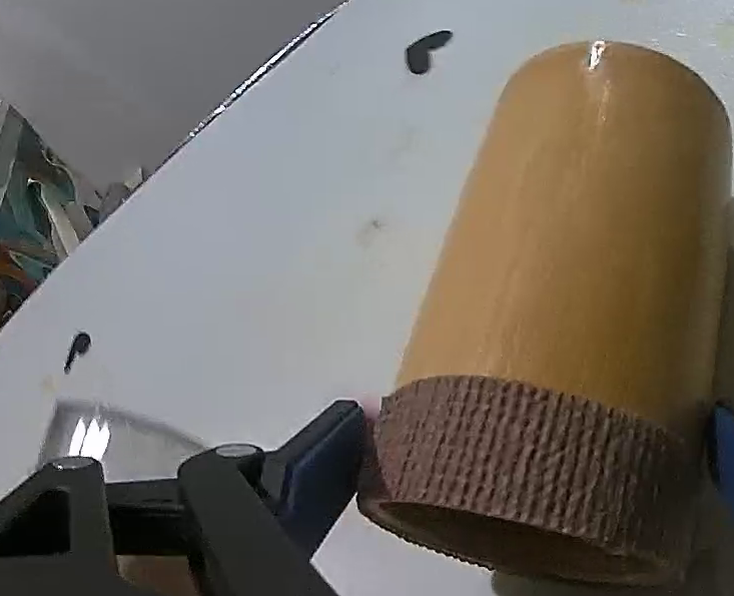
1. I want to know how far the spot at (64, 350) is from the camera. Give it in centimeters. Digits only.
41.8
2. I want to know how far the spot at (432, 53) is from the camera. Give it in centimeters. Digits only.
34.8
3. I want to know how far the spot at (524, 343) is from the camera. Give it in centimeters. Digits only.
13.3
4. I want to know how far the spot at (347, 160) is from the camera. Give it in centimeters. Digits only.
33.9
5. I want to know how far the spot at (375, 262) is from the camera. Give it in centimeters. Digits only.
29.1
6. I want to know how far the spot at (484, 202) is from the camera. Give it in centimeters. Digits only.
15.7
7. Find the distance between the spot at (607, 268) and the camera. Give it in centimeters. Digits only.
13.6
